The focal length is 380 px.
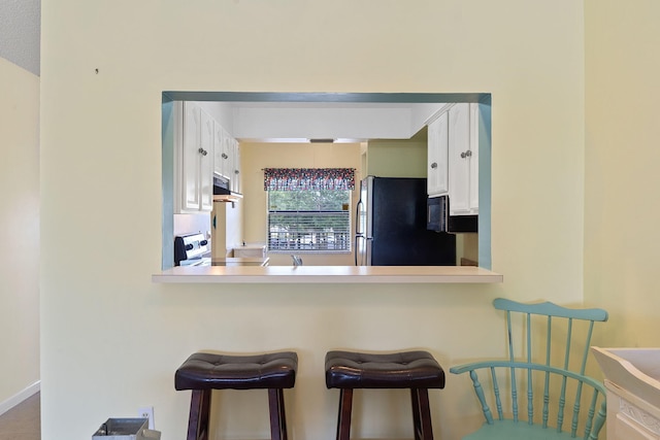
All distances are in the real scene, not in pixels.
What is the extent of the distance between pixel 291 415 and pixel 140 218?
3.89 feet

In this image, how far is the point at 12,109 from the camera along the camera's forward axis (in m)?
2.57

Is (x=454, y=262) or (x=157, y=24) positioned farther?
(x=454, y=262)

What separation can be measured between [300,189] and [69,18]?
369 centimetres

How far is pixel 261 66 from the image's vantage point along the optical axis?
5.77 ft

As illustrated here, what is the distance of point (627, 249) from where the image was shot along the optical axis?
1511mm

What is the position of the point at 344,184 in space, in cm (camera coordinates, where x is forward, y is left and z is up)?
(528, -21, 49)

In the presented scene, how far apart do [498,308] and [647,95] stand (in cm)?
102

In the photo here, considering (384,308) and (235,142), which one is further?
(235,142)

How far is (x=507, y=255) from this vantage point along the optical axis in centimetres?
181

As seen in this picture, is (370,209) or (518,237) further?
(370,209)

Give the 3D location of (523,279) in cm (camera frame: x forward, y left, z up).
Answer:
(181, -93, -29)

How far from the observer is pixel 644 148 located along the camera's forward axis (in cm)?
141

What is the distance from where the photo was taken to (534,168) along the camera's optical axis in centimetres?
180

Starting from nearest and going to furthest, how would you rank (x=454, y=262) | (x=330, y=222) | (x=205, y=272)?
(x=205, y=272)
(x=454, y=262)
(x=330, y=222)

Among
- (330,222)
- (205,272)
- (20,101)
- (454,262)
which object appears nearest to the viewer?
(205,272)

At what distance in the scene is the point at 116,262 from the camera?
5.81 feet

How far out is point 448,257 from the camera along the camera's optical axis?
3383mm

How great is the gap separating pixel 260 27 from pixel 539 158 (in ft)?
4.76

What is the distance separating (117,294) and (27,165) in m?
1.65

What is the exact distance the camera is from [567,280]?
5.93ft

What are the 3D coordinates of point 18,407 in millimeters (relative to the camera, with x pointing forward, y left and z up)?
(2553, 2107, -1267)

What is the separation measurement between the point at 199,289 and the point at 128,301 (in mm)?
333
